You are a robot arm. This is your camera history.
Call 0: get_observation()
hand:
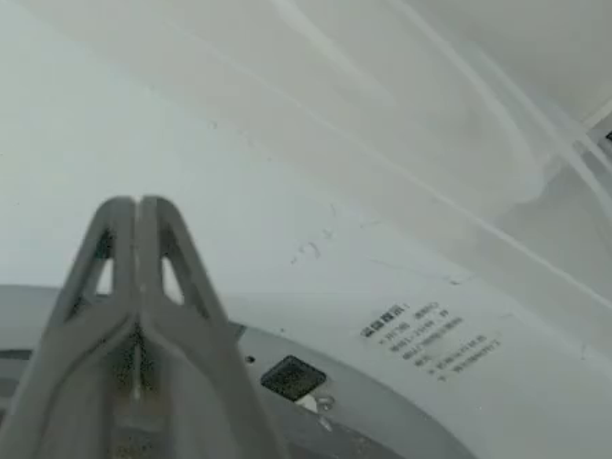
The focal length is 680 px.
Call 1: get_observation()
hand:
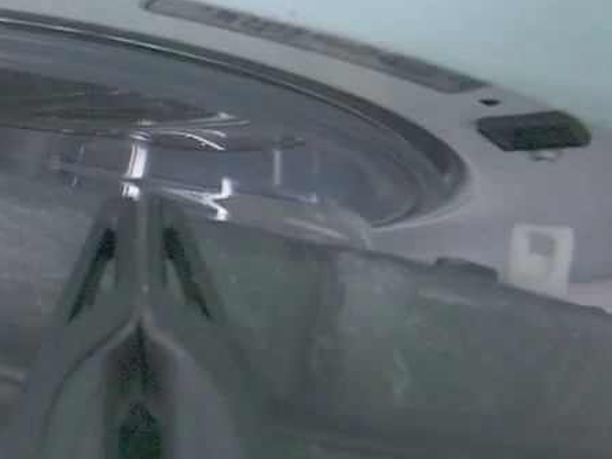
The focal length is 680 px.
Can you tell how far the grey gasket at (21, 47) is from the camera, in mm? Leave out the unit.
153

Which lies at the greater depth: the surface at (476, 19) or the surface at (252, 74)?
surface at (252, 74)

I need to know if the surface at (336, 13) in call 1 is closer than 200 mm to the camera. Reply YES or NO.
YES

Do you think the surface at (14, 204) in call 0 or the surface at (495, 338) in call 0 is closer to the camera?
surface at (14, 204) in call 0

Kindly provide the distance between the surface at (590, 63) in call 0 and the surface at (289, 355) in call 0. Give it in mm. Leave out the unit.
636

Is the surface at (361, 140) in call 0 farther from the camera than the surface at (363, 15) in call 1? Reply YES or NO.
YES

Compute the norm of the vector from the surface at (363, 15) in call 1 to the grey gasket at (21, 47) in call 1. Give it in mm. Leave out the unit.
91

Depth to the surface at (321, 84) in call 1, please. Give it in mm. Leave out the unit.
194

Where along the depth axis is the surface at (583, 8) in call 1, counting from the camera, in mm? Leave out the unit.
104

